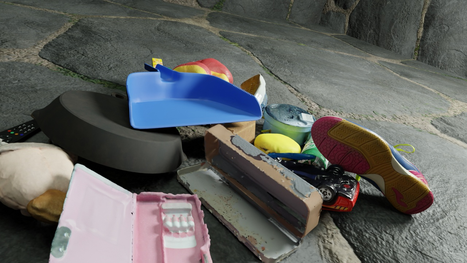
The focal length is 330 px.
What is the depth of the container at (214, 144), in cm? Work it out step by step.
Edges: (204, 147), (255, 122)
True size across the view ≈ 11.1 cm
Size in the image = √((255 − 204)² + (147 − 122)²) = 57 px
Depth = focal length × true size ÷ size in the image = 330 × 11.1 ÷ 57 = 64.3 cm
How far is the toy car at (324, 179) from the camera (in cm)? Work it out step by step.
Edges: (268, 154), (351, 210)
True size across the view ≈ 16.4 cm
Size in the image = √((351 − 268)² + (210 − 154)²) = 100 px
Depth = focal length × true size ÷ size in the image = 330 × 16.4 ÷ 100 = 54.1 cm
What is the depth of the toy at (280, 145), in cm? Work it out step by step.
Edges: (254, 145), (298, 144)
True size across the view ≈ 8.8 cm
Size in the image = √((298 − 254)² + (145 − 144)²) = 44 px
Depth = focal length × true size ÷ size in the image = 330 × 8.8 ÷ 44 = 66.0 cm
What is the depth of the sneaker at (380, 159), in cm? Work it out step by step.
Edges: (314, 122), (432, 204)
True size across the view ≈ 25.1 cm
Size in the image = √((432 − 314)² + (204 − 122)²) = 144 px
Depth = focal length × true size ÷ size in the image = 330 × 25.1 ÷ 144 = 57.5 cm
